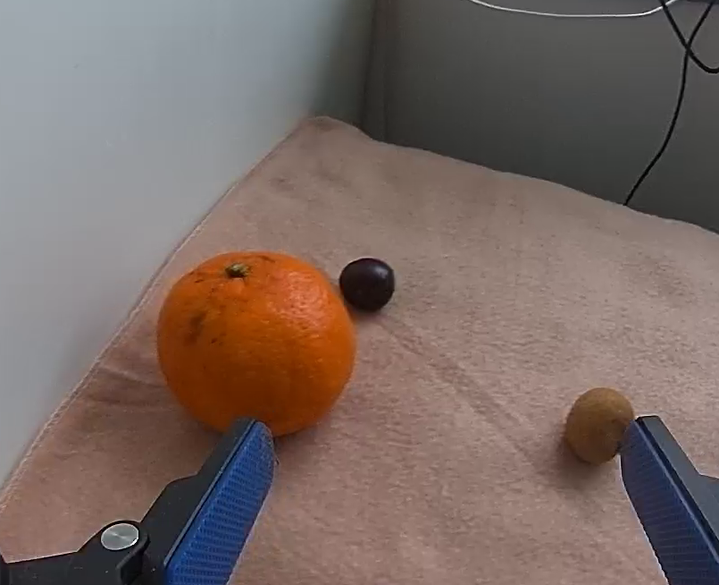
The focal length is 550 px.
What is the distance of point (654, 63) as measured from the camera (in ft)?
1.236

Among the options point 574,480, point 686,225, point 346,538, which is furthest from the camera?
point 686,225

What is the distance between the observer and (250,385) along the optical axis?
173 millimetres

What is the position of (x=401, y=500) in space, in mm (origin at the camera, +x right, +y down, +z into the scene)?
(13, 73, 185)

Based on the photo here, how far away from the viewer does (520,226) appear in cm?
30.3

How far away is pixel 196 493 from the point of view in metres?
0.092

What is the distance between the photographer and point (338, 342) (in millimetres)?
190

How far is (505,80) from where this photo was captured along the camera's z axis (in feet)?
1.437

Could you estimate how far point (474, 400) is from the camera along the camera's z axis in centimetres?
21.7

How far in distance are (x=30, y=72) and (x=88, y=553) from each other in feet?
0.426

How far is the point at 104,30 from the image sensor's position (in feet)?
0.512

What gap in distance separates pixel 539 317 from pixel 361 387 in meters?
0.096

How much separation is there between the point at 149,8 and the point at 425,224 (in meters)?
0.183

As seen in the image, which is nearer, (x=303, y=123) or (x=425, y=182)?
(x=425, y=182)

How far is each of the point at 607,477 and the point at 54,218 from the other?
0.739ft

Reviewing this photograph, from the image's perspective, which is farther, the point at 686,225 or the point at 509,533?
the point at 686,225

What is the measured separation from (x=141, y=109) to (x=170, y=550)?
171 mm

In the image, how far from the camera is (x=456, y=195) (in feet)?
1.052

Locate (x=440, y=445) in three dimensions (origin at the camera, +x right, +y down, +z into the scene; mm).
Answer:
(30, 58, 202)

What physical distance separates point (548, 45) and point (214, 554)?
0.443 metres

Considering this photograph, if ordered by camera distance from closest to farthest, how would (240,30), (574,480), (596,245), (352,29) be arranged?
(574,480) < (240,30) < (596,245) < (352,29)

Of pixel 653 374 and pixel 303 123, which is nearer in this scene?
pixel 653 374

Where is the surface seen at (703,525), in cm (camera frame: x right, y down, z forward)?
(5.1, 3.7, 6.7)
